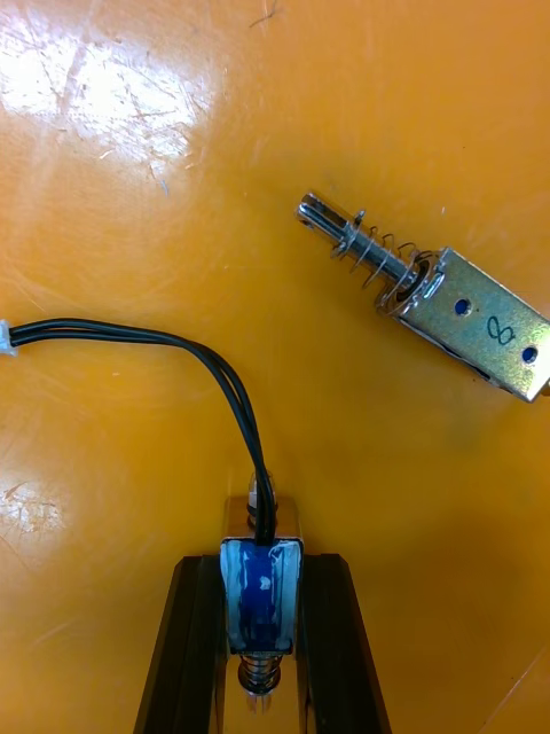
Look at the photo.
measured depth of the black lead at pixel (225,367): 0.088m
measured depth of the point at (442,365): 0.092m
depth to the point at (67,187): 0.078m
the point at (368,557) distance to camera: 0.104m
the point at (274,512) depth estimate: 0.090m
the point at (368,557) → the point at (219,317) length: 0.066m
est. distance the point at (274,512) to the black lead at pixel (225,367): 0.031m
